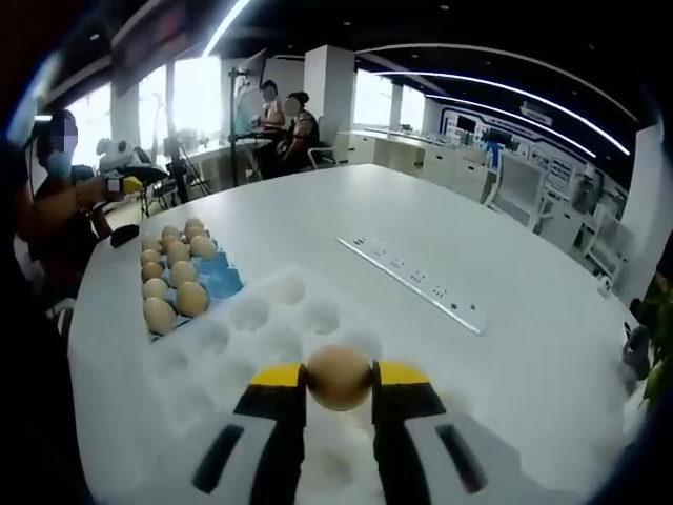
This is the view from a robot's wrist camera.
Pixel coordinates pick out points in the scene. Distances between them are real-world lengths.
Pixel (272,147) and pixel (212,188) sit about 109.9 cm from each other.
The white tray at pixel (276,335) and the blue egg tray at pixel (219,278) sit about 13.5 cm from each other.
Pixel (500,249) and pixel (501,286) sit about 15.9 cm from each other.
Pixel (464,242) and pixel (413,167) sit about 365.3 cm from each other.
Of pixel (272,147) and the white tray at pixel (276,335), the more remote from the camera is pixel (272,147).
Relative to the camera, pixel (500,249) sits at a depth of 42.5 cm.
